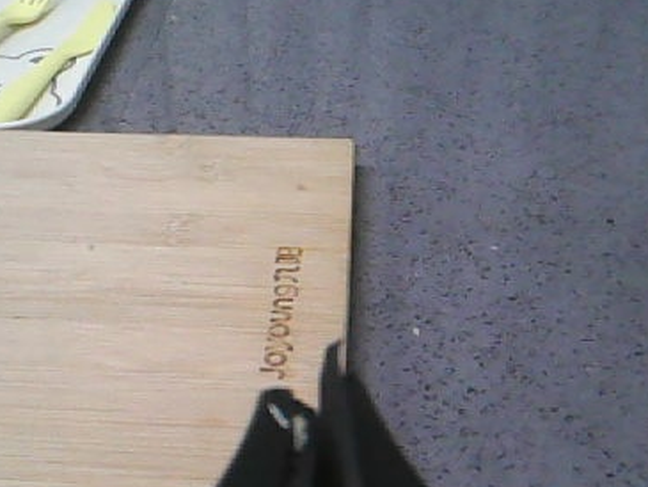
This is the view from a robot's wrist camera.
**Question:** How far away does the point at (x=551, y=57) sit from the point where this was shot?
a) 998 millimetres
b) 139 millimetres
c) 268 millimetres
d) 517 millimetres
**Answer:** d

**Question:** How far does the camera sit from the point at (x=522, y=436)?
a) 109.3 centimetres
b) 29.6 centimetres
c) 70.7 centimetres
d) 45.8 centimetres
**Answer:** b

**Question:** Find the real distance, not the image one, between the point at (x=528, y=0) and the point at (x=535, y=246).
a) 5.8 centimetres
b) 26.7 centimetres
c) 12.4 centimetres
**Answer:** b

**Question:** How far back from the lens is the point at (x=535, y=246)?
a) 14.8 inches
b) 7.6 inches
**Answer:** a

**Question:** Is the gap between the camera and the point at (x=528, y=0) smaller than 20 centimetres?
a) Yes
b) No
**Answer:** b

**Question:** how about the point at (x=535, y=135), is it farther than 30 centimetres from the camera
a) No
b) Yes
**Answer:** b

